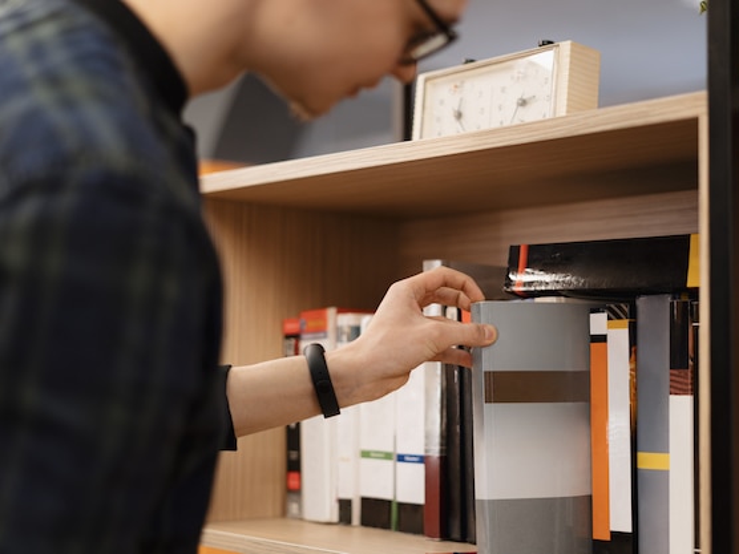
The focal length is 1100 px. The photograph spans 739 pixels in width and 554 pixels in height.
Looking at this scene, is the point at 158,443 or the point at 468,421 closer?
the point at 158,443

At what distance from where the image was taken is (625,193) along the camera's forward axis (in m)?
1.43

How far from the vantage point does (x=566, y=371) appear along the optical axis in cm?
121

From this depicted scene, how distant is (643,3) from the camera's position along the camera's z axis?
2.73 meters

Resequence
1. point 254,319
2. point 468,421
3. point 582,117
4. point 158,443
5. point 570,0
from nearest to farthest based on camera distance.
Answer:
point 158,443 → point 582,117 → point 468,421 → point 254,319 → point 570,0

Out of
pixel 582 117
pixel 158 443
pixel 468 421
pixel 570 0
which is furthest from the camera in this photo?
pixel 570 0

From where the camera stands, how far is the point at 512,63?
140 centimetres

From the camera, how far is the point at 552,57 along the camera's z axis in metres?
1.35

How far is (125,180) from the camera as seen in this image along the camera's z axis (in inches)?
19.6

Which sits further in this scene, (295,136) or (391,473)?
(295,136)

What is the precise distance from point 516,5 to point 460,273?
1.72 meters

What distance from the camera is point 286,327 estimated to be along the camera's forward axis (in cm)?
165

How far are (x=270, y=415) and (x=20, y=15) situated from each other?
687 millimetres

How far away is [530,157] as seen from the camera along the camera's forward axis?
3.94ft

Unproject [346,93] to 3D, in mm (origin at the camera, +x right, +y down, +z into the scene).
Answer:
(-16, -123, 739)

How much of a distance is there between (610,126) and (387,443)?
2.05ft

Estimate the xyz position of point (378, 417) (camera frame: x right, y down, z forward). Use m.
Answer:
(0.01, 0.19, 1.52)

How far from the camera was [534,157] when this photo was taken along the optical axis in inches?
47.3

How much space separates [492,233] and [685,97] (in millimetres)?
637

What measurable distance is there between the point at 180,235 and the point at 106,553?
152 mm

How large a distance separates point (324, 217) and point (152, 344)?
1207mm

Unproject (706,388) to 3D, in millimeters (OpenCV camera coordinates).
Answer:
(297, 98, 964)

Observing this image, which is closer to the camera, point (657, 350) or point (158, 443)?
point (158, 443)
